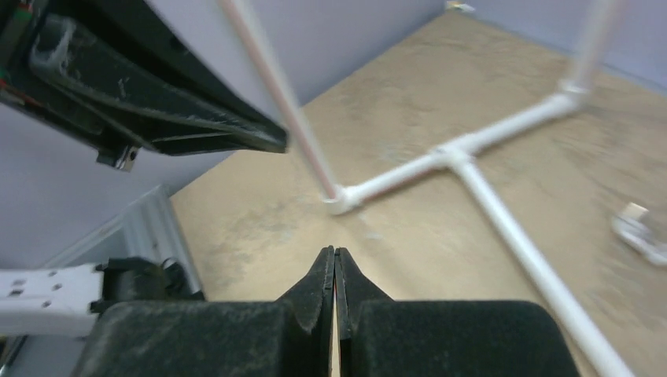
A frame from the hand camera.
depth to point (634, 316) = 353 millimeters
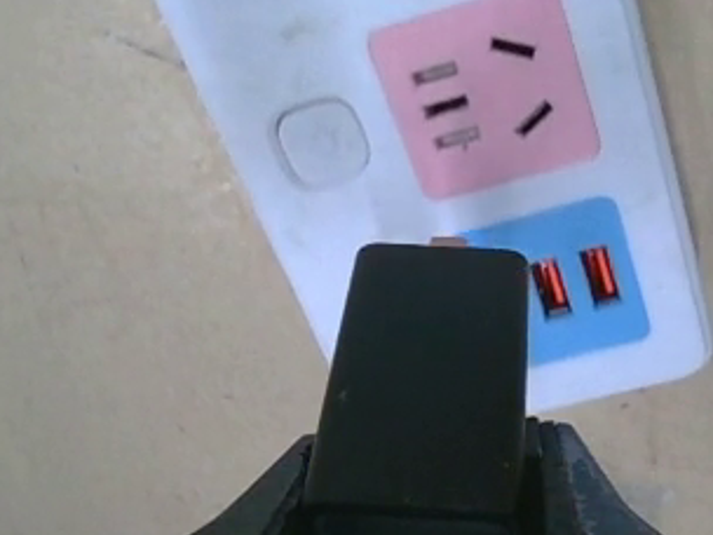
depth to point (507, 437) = 119 millimeters
